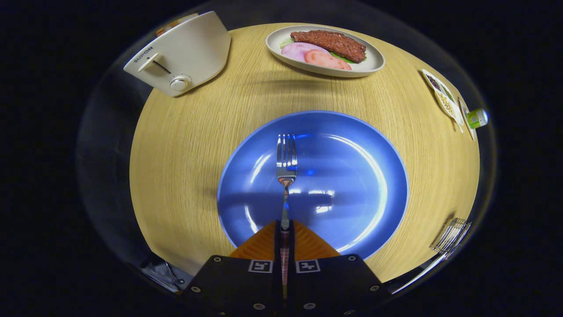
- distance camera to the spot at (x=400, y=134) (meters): 0.153
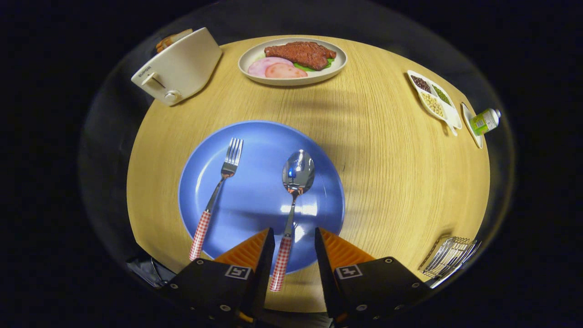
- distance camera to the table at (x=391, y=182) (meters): 0.173
